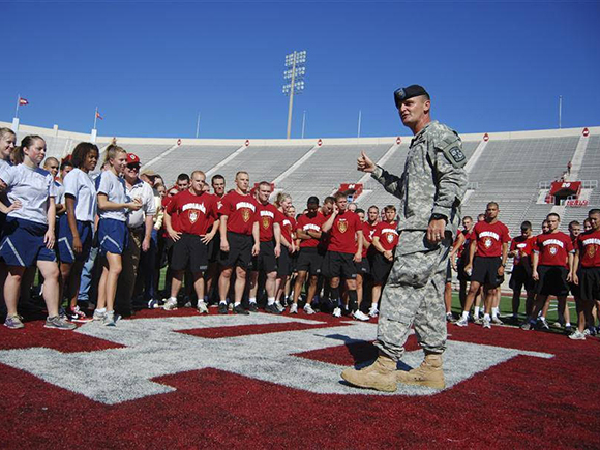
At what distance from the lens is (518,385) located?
3672mm

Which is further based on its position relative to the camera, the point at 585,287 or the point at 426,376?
the point at 585,287

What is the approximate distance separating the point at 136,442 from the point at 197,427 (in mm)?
310

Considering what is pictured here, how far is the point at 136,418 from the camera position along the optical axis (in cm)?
231

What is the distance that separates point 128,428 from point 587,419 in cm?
265

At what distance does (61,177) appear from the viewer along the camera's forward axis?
7485 mm

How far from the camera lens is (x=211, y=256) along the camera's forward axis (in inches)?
303

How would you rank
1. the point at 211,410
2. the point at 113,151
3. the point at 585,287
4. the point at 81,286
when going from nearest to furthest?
1. the point at 211,410
2. the point at 113,151
3. the point at 81,286
4. the point at 585,287

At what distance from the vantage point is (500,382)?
3.72 m

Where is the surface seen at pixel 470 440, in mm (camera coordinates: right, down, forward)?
(847, 1072, 2398)

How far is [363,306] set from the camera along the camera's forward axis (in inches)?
377

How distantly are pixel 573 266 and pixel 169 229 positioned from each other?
20.9 ft

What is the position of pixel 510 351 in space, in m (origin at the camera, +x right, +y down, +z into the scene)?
(2.32, 1.39, 5.33)

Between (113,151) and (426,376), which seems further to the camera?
(113,151)

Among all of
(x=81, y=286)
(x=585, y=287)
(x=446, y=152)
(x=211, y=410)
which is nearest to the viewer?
(x=211, y=410)

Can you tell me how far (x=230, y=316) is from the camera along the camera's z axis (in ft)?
21.6

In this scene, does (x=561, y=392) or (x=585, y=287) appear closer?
(x=561, y=392)

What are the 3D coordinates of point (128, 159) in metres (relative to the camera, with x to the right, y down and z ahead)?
(-1.92, -0.73, 5.29)

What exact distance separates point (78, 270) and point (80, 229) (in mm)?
665

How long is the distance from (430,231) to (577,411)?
147cm

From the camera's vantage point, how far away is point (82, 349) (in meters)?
3.65

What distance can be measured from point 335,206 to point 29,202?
4.70 metres

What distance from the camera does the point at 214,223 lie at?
7.36 metres
